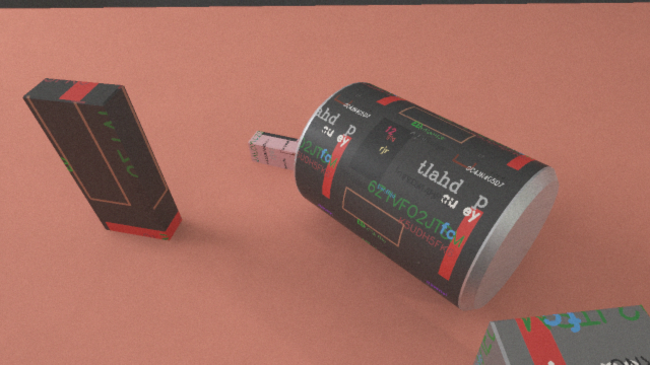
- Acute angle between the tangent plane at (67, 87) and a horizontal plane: 0°
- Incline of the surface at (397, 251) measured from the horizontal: 87°
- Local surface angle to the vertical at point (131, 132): 0°
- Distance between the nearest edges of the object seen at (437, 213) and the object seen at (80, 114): 7 centimetres
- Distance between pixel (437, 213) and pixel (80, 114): 16 centimetres
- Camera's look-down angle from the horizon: 44°
